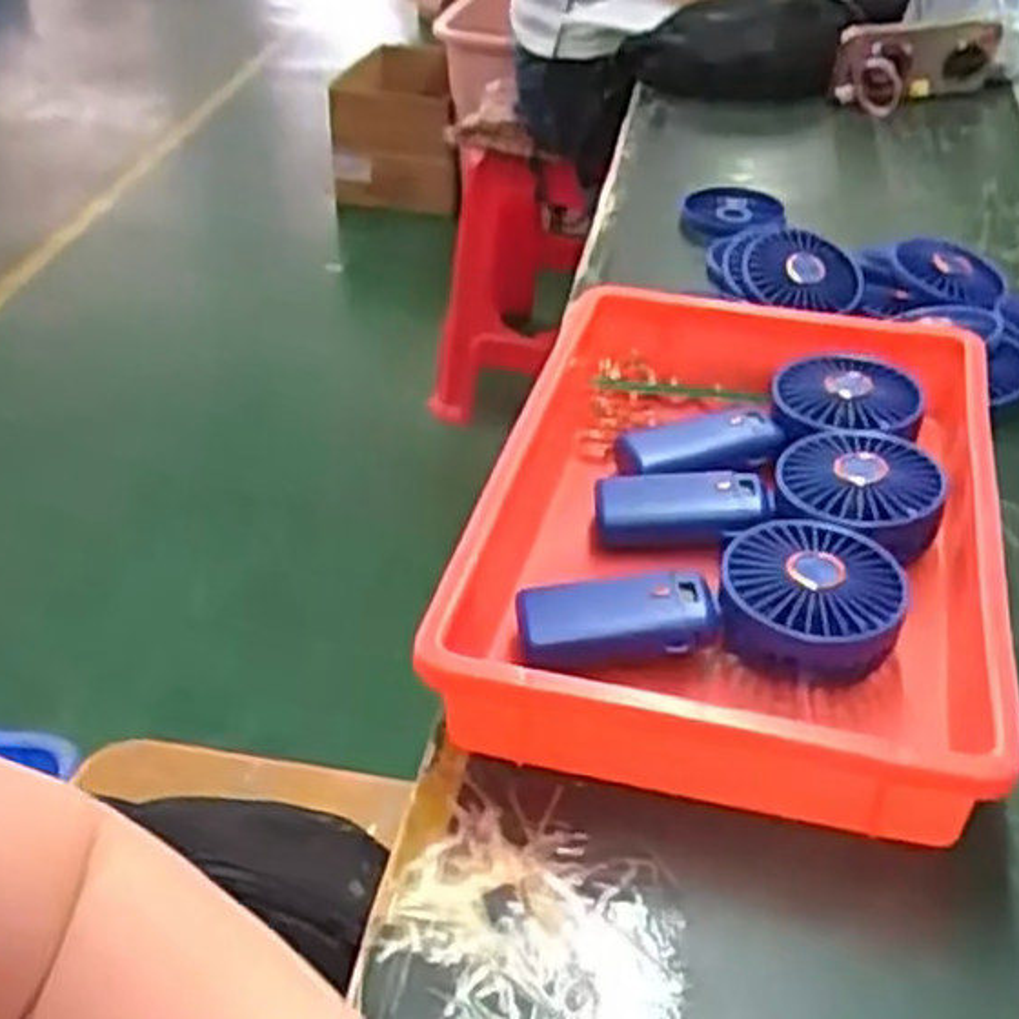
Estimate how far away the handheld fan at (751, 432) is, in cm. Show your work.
Opposite edges: (614, 443), (920, 387)
Actual span ≈ 18.0 cm
Span in the image = √((920 - 614)² + (443 - 387)²) = 311 px
Focal length ≈ 1220 px
Distance from the camera = focal length × actual span / span in the image = 1220 × 18.0 / 311 = 70.6 cm
